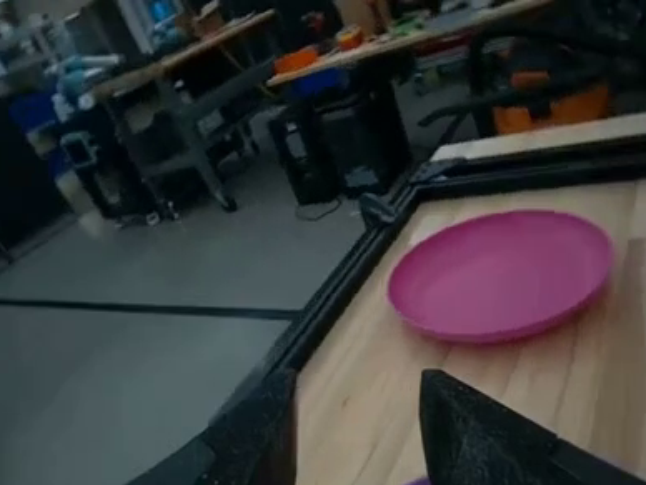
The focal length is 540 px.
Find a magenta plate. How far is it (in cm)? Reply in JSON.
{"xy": [505, 272], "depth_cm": 51.0}
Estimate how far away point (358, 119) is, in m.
2.891
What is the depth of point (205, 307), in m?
2.684
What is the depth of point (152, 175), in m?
3.948
